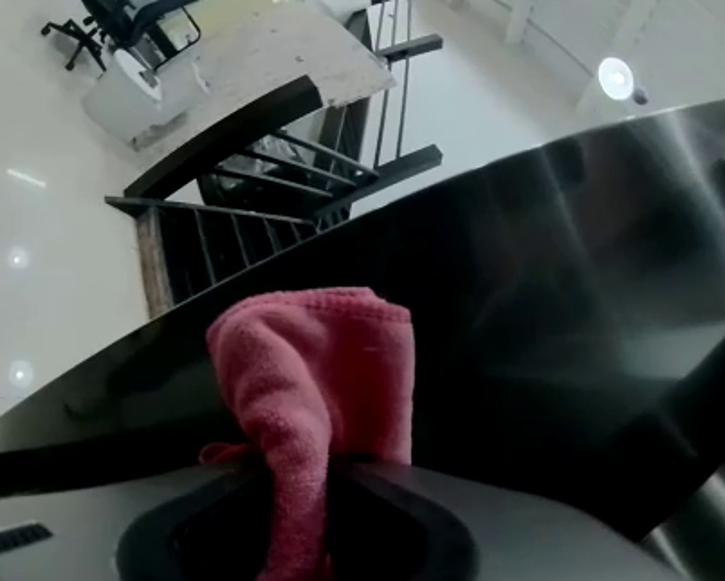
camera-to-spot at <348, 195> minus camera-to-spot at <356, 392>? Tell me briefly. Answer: That's about 215.0 cm.
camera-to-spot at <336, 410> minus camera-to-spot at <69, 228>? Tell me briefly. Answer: That's about -65.1 cm.
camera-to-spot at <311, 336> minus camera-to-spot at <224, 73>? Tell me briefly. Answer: That's about -143.5 cm.
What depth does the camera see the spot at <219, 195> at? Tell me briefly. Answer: Roughly 214.6 cm.
